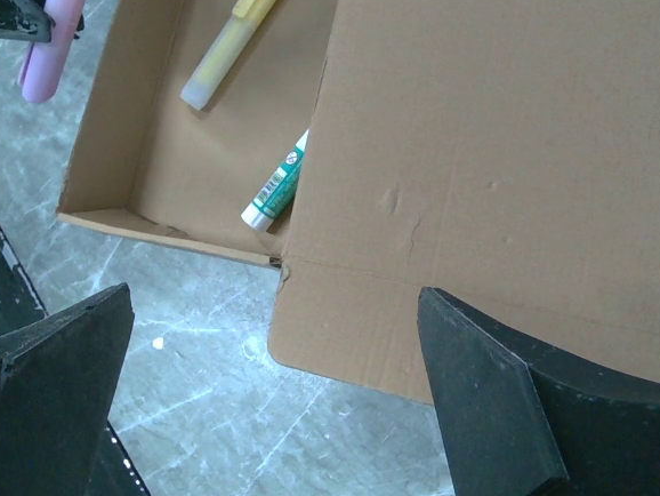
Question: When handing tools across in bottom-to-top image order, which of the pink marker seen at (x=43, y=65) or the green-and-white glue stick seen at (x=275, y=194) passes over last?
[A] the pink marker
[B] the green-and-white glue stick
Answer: A

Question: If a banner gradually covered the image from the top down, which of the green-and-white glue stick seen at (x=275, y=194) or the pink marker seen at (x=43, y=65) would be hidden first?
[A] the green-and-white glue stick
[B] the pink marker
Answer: B

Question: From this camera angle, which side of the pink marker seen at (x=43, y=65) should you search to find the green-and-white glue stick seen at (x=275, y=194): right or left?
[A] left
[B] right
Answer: B

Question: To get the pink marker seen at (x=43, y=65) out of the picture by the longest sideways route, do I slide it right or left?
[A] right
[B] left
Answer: A

